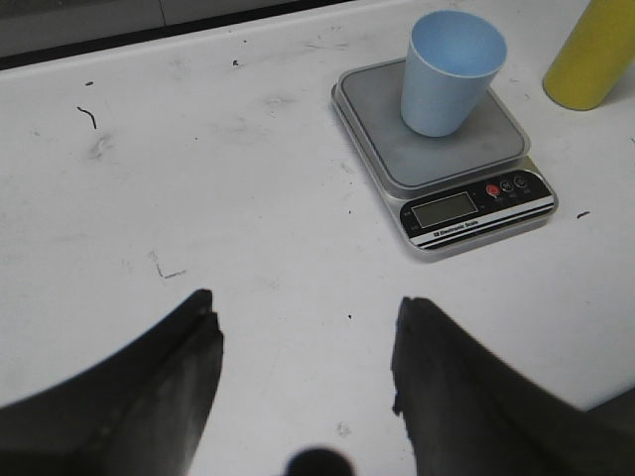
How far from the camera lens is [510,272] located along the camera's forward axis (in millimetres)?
411

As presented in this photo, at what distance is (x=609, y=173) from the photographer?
18.67 inches

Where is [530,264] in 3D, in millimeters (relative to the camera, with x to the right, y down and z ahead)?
(180, 41, 416)

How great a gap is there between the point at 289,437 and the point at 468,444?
0.279 meters

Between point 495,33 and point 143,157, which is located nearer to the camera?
point 495,33

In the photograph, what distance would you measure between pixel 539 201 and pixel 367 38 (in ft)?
0.873

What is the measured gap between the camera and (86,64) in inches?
19.74

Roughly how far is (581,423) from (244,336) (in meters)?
0.317

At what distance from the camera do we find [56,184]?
42.5 centimetres

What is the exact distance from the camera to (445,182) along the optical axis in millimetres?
415

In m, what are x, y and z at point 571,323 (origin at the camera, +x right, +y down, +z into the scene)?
(0.201, 0.086, 0.390)

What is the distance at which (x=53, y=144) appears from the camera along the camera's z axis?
44.7cm

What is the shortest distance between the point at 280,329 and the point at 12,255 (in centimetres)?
22.1

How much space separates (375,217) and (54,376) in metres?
0.274

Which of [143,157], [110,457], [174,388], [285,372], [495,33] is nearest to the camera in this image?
[110,457]

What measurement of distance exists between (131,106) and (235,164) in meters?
0.124

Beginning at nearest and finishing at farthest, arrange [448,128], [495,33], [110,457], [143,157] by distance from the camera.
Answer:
[110,457] → [495,33] → [448,128] → [143,157]

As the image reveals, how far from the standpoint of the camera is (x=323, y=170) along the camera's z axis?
1.484 ft

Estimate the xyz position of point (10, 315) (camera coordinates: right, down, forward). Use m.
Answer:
(-0.228, 0.074, 0.363)

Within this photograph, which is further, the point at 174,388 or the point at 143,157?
the point at 143,157

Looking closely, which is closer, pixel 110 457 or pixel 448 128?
pixel 110 457

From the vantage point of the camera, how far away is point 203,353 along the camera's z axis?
104 mm

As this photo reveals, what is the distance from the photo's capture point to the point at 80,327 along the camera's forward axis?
0.362m
